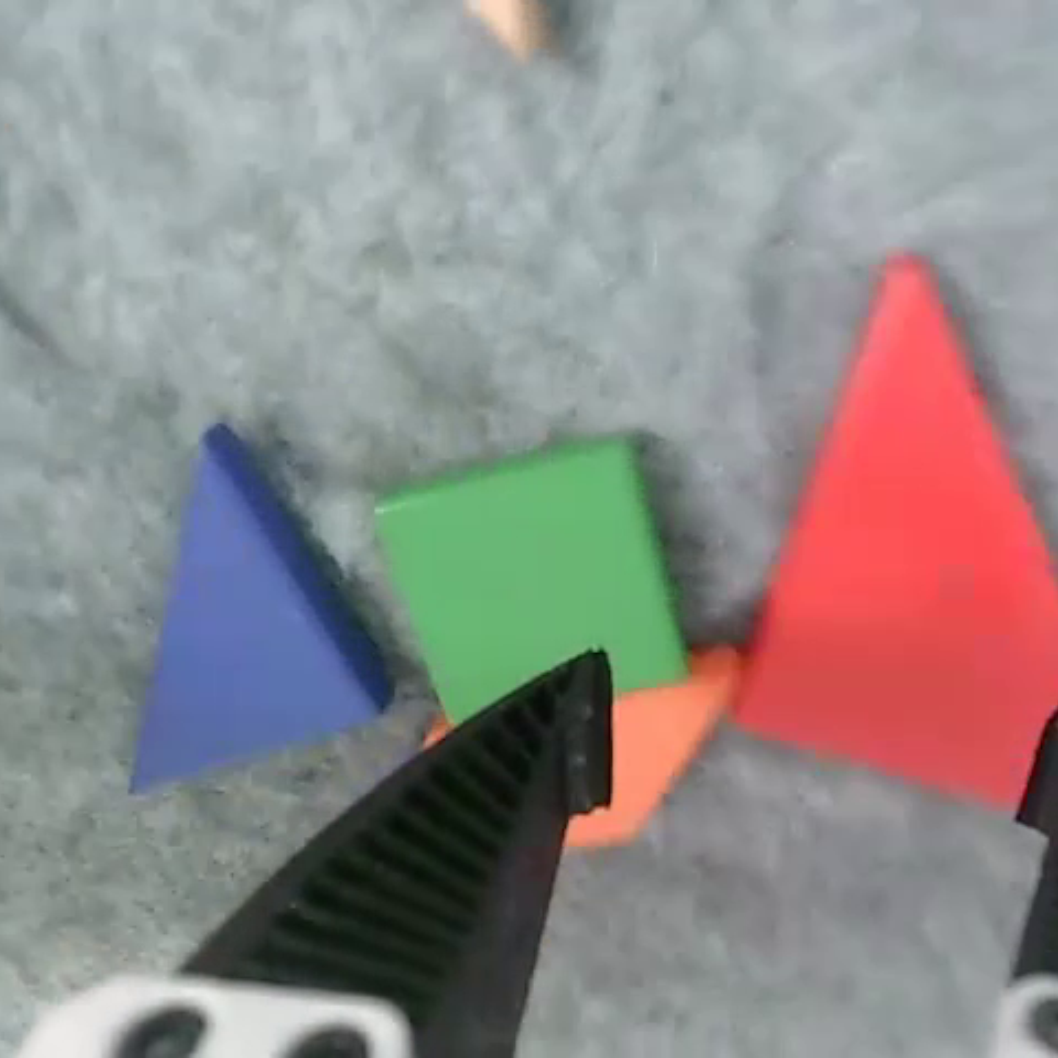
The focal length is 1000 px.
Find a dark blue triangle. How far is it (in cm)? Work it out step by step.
Pixel: (250, 627)
Opposite edges: (166, 605), (381, 650)
Apparent span = √((381 − 166)² + (650 − 605)²) = 220 px
Real span ≈ 3.2 cm
Distance from the camera = focal length × real span ÷ apparent span = 1000 × 3.2 ÷ 220 = 14.5 cm
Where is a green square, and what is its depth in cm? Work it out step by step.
Pixel: (530, 569)
Opposite edges: (408, 617), (662, 551)
Apparent span = √((662 − 408)² + (617 − 551)²) = 262 px
Real span ≈ 3.8 cm
Distance from the camera = focal length × real span ÷ apparent span = 1000 × 3.8 ÷ 262 = 14.5 cm
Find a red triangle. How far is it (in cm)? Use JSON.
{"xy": [909, 574], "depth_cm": 14.2}
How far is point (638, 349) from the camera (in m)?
0.134
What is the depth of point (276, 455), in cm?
14.4
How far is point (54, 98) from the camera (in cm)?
12.4
